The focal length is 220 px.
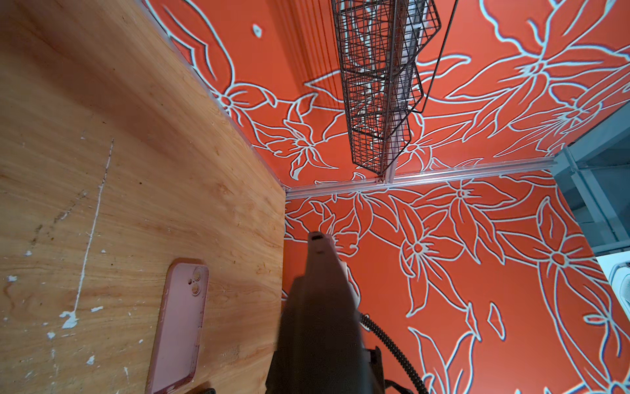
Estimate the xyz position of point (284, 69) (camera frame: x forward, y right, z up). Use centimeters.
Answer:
(44.0, -7.1, 22.4)

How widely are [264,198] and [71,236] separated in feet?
1.44

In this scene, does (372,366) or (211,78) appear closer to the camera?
(372,366)

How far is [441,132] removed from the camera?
617mm

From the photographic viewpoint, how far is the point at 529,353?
1.935 feet

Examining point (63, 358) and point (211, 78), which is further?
point (211, 78)

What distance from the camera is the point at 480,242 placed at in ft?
2.34

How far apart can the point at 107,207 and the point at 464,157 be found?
2.877ft

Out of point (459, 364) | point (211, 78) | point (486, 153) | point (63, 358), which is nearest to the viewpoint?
point (63, 358)

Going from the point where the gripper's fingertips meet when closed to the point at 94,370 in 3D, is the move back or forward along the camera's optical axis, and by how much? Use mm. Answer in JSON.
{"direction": "forward", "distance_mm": 122}

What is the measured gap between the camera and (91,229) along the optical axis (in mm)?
225

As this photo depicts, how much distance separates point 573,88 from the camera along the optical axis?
1.614ft

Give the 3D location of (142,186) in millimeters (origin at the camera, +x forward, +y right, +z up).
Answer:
(284, -229, 4)

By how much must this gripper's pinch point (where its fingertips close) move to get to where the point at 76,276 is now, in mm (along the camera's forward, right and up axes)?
(116, -232, -27)

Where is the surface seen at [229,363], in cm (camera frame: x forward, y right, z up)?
(41.4, -17.0, -30.4)

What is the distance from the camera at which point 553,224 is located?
0.69m

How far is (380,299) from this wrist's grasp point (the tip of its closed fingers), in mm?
706

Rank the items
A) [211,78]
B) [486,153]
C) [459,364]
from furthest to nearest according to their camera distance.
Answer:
[486,153] → [459,364] → [211,78]

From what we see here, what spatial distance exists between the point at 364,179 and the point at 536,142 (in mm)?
529

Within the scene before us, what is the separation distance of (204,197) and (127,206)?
0.14 meters

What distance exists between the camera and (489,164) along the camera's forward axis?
77.7cm

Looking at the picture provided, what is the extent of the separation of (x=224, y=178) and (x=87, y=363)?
0.31m

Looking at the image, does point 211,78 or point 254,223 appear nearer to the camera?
point 211,78

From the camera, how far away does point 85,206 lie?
0.731 ft

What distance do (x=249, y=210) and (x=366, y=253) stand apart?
435 millimetres

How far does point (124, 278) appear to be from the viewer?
251 mm

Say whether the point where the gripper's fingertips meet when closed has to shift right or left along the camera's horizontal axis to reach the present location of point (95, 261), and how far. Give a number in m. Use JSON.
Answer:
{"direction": "left", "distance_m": 0.230}
